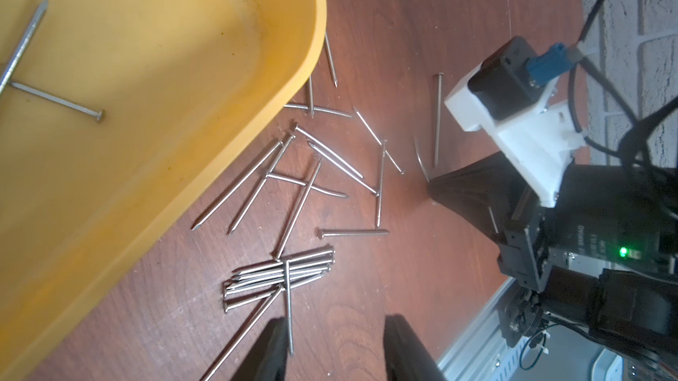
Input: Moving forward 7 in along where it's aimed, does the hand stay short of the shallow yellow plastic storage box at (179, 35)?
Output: no
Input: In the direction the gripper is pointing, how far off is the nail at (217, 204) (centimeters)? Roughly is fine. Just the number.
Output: 8
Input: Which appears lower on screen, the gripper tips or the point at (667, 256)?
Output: the gripper tips
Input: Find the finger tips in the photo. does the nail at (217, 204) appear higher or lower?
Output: higher
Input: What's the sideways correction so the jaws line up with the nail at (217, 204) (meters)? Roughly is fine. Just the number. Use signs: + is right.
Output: -0.08
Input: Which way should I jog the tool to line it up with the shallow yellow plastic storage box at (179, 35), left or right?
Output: left
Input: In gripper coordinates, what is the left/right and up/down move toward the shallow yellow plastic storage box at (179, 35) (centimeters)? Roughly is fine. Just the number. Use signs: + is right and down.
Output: [-9, -8]
